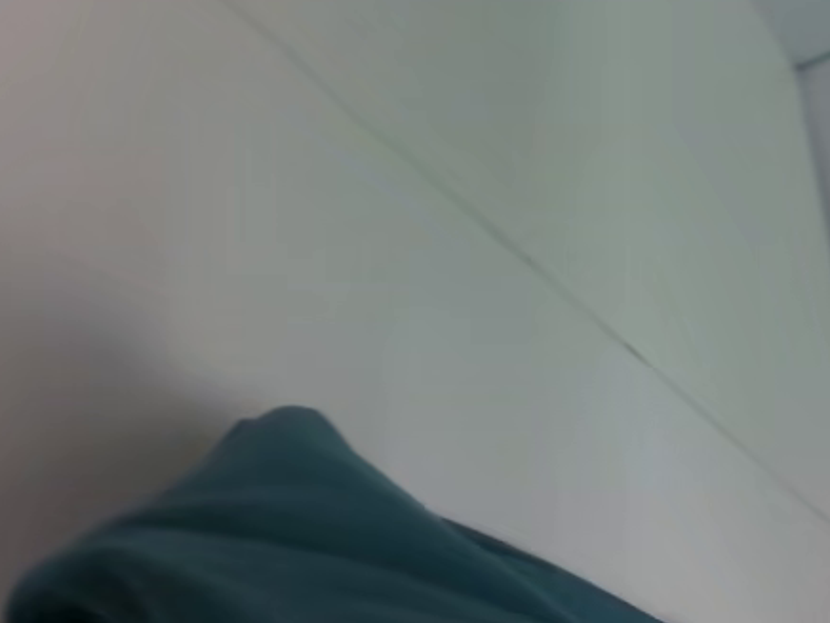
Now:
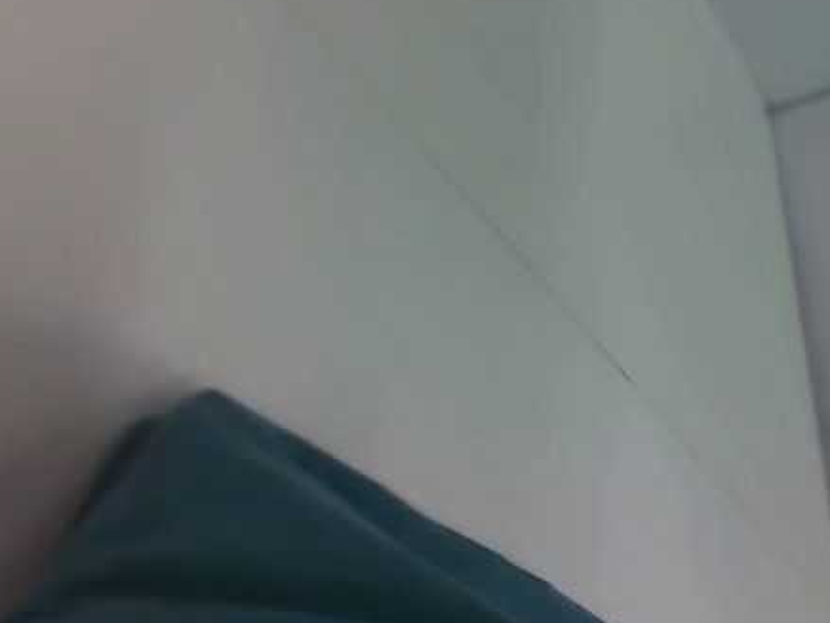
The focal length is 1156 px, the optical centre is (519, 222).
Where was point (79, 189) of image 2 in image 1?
[64, 242]
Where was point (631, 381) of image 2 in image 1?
[645, 359]
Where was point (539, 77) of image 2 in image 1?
[537, 70]
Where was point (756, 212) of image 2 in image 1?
[784, 174]
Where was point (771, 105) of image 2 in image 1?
[799, 63]
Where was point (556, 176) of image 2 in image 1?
[558, 166]
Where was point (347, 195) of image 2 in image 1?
[335, 213]
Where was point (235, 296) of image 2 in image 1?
[223, 323]
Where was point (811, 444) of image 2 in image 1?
out of view
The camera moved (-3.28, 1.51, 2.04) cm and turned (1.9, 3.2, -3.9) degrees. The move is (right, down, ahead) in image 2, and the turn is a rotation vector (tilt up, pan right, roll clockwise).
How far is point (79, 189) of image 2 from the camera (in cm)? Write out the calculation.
Match in image 1: (64, 242)
Lens distortion: small
Corrected for the turn = (64, 242) rotated by (-1.9, -3.2, 3.9) degrees = (-14, 247)
Disparity in x = -14 - 79 = -93 px
Pixels from centre = -14 - 519 = -533 px
Depth = (focal length · move right - pixels from centre · move ahead) / disparity = (1156 · (-3.28) - (-533) · 2.04) / (-93) = (-3791.68 - (-1087.32)) / (-93) = -2704.36 / (-93) = 29.1 cm
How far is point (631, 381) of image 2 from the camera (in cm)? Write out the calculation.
Match in image 1: (645, 359)
Lens distortion: small
Corrected for the turn = (645, 359) rotated by (-1.9, -3.2, 3.9) degrees = (570, 403)
Disparity in x = 570 - 631 = -61 px
Pixels from centre = 570 - 519 = 51 px
Depth = (focal length · move right - pixels from centre · move ahead) / disparity = (1156 · (-3.28) - 51 · 2.04) / (-61) = (-3791.68 - 104.04) / (-61) = -3895.72 / (-61) = 63.9 cm
